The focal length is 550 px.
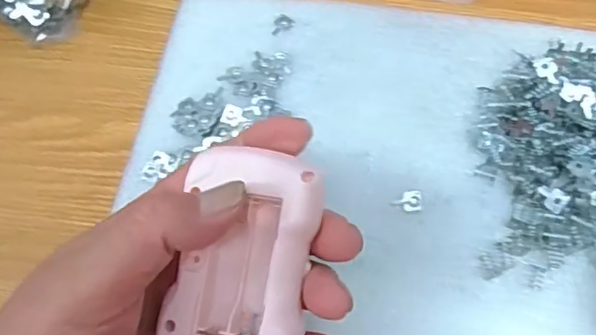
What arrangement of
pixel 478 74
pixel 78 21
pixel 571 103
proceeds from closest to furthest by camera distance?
pixel 571 103 → pixel 478 74 → pixel 78 21

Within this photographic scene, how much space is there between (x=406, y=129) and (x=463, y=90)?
0.127ft

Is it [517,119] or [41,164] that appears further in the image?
[41,164]

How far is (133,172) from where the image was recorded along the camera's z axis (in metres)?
0.284

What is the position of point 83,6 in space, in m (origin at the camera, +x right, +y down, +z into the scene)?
(-0.126, -0.095, 0.331)

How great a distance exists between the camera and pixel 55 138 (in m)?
0.302

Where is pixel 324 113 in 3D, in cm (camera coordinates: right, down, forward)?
(1.4, -2.8, 28.8)

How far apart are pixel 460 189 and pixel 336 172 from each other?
62 millimetres

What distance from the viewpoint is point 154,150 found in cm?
28.4

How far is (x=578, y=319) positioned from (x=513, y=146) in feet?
0.273

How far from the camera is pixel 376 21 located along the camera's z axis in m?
0.308

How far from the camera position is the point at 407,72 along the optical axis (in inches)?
11.63

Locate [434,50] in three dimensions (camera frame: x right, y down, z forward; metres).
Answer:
(0.076, -0.065, 0.298)

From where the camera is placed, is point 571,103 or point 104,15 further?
point 104,15

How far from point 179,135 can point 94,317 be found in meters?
0.129

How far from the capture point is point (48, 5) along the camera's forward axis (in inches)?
12.24

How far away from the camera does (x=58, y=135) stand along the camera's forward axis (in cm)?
30.2

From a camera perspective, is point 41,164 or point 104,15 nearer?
point 41,164

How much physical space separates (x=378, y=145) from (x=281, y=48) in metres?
0.078

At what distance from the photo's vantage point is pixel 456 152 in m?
0.277

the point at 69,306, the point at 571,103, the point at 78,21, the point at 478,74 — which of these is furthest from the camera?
the point at 78,21

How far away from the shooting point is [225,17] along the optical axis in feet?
1.023

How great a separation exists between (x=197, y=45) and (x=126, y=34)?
5.0 cm
